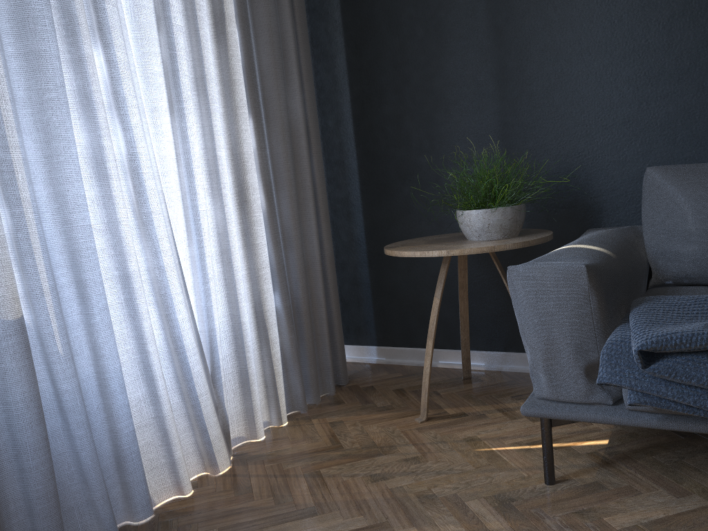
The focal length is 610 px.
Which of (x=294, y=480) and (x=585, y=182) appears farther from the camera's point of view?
(x=585, y=182)

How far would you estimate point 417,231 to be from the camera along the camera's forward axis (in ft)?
8.87

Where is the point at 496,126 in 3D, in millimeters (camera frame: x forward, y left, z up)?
(2448, -570, 593)

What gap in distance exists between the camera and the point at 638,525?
140 cm

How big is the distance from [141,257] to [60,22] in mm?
633

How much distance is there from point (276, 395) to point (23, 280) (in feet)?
3.34

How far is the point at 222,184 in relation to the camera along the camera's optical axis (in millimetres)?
2011

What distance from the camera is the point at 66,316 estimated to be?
1549 mm

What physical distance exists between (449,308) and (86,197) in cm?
160

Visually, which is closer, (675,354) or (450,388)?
(675,354)

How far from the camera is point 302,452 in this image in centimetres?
200

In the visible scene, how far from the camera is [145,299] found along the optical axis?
1681 millimetres

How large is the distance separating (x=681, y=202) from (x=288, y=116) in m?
1.37

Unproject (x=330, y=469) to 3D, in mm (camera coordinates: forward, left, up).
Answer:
(1861, 70, -588)

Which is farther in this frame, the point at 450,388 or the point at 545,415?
the point at 450,388

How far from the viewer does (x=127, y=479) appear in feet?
5.37

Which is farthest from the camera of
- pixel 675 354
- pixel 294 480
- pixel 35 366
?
pixel 294 480

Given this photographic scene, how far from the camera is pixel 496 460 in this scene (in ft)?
5.91

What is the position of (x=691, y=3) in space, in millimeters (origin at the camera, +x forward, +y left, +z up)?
(2050, -1127, 910)

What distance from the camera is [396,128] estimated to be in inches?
105

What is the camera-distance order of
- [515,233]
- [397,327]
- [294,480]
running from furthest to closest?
[397,327] → [515,233] → [294,480]

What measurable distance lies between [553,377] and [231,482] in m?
0.99

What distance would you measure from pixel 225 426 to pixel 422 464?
0.64 metres
